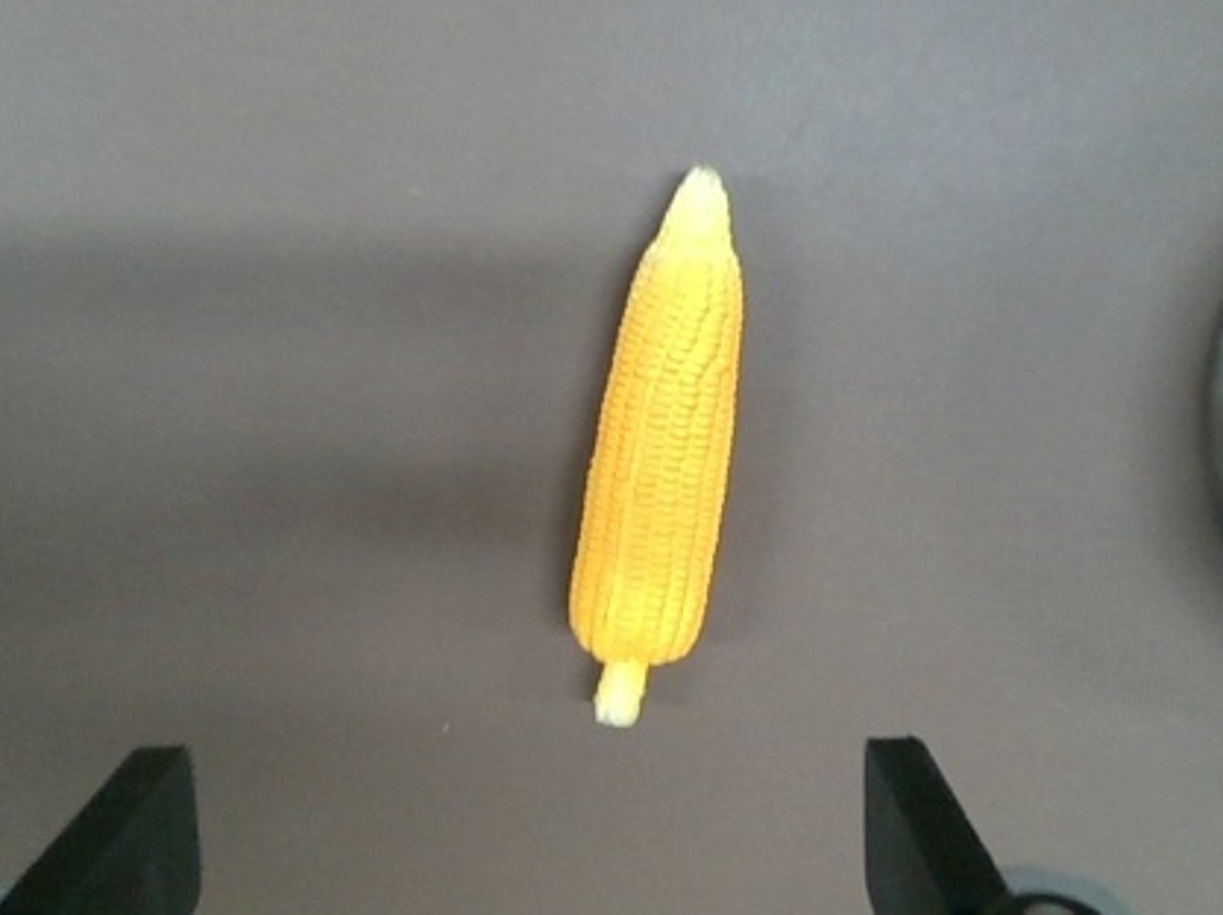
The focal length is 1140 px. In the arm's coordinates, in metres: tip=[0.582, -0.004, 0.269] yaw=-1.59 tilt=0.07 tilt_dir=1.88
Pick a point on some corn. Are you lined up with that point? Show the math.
Corn: at (664, 444)
Where the gripper would land: (613, 427)
Gap right in the image ≈ 0.017 m
Gap up in the image ≈ -0.005 m
Image right, in the arm's axes = (cos(yaw), sin(yaw)) = (cos(-1.59), sin(-1.59)) = (-0.019, -1.000)
Image up, in the arm's axes = (-sin(yaw), cos(yaw)) = (1.000, -0.019)
Move = gap right · image right + gap up · image up = 0.017 · (-0.019, -1.000) + (-0.005) · (1.000, -0.019) = (-0.005, -0.017) m
New position = tip + move = (0.582, -0.004) + (-0.005, -0.017) = (0.577, -0.021) m
Distance to move = √((-0.005)² + (-0.017)²) = 0.018 m
Lined up (within 0.02 m)? 0.018 < 0.02, so yes
